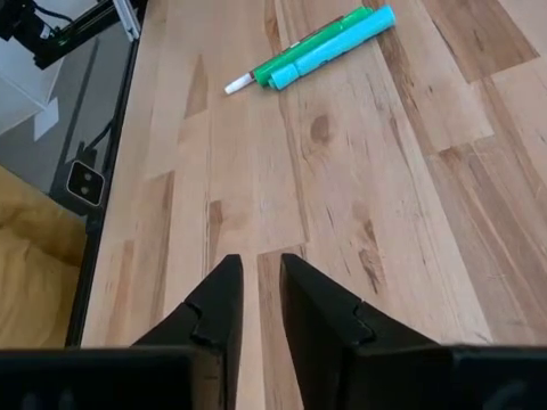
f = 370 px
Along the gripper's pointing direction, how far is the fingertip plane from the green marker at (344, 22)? 283 millimetres
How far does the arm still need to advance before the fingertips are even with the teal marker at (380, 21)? 264 millimetres
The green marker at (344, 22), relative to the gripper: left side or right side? right
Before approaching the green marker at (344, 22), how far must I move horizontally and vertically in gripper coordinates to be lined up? right: 96 millimetres and up: 95 millimetres
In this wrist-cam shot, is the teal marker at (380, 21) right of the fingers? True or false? true
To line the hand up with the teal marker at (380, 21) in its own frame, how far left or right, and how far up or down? right: 122 millimetres and up: 94 millimetres
